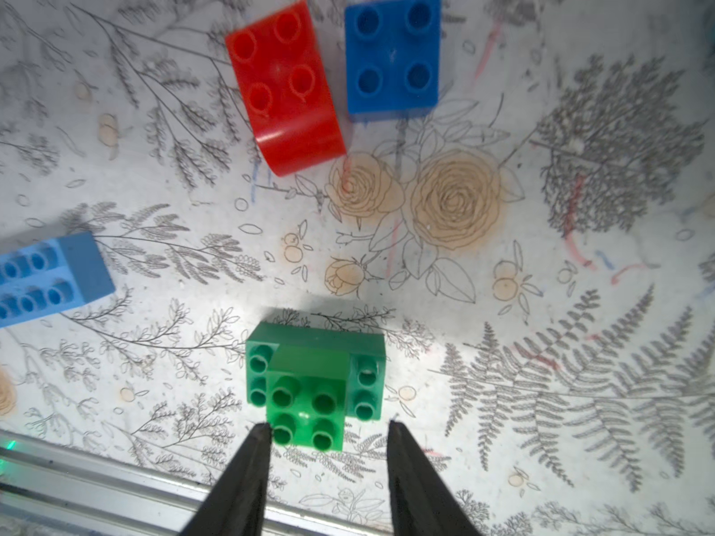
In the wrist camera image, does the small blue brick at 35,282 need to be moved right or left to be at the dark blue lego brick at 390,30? right
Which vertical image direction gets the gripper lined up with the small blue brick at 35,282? up
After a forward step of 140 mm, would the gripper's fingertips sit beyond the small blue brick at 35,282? yes
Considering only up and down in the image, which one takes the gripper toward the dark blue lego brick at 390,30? up
